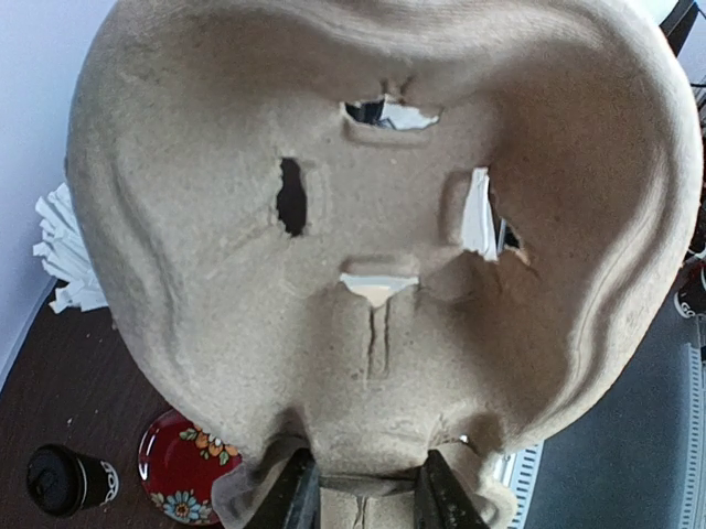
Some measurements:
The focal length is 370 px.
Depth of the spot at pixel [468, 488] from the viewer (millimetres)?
85 mm
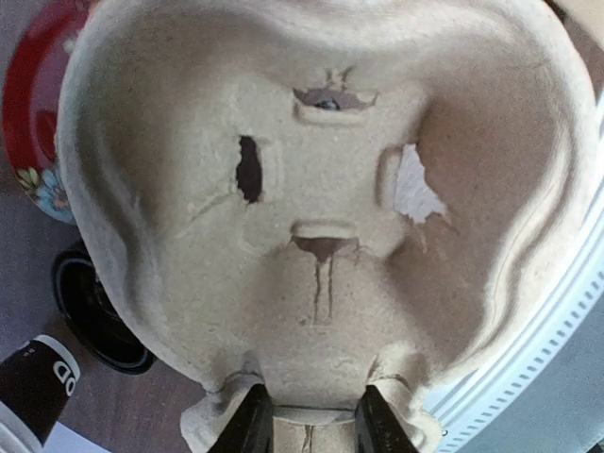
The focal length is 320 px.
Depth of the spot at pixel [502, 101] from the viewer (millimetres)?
53 mm
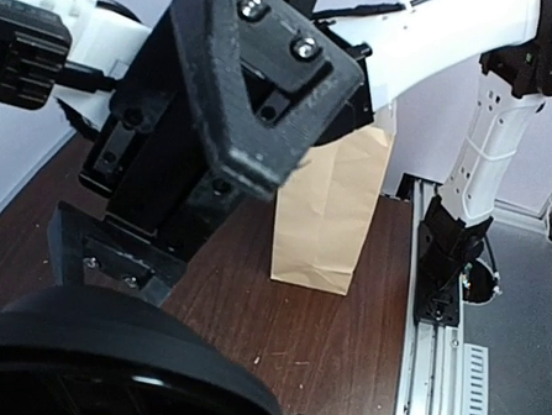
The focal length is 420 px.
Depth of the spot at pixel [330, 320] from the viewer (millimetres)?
544 mm
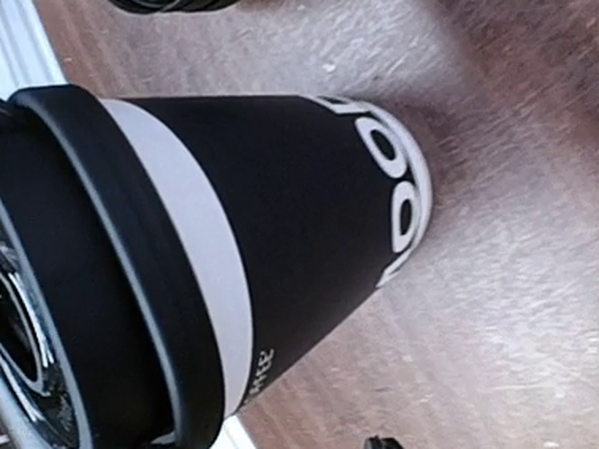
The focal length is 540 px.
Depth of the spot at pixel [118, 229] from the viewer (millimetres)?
77 mm
